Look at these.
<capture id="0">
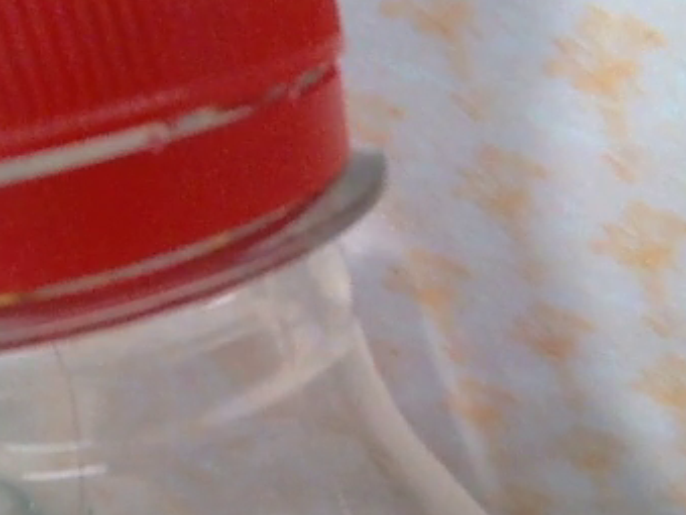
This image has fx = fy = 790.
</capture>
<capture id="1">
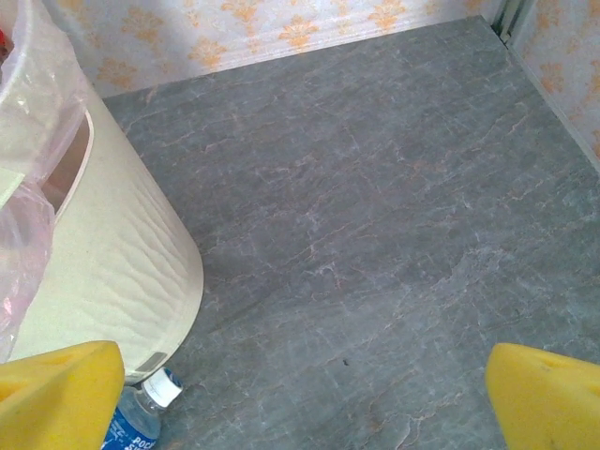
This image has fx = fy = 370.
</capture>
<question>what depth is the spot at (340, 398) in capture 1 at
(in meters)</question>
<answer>0.354m</answer>
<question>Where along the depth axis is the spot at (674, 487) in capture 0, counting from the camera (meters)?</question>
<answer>0.613m</answer>
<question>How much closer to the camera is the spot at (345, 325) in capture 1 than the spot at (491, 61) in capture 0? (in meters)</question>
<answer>0.063m</answer>
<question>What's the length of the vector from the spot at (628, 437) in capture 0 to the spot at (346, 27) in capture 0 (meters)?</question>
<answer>0.365m</answer>
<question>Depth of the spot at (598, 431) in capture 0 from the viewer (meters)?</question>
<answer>0.596m</answer>
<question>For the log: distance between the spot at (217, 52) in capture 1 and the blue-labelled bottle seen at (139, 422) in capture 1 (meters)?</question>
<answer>0.501m</answer>
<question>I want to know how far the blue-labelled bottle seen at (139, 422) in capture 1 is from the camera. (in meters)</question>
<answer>0.317m</answer>
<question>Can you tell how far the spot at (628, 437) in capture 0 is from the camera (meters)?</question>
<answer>0.593m</answer>
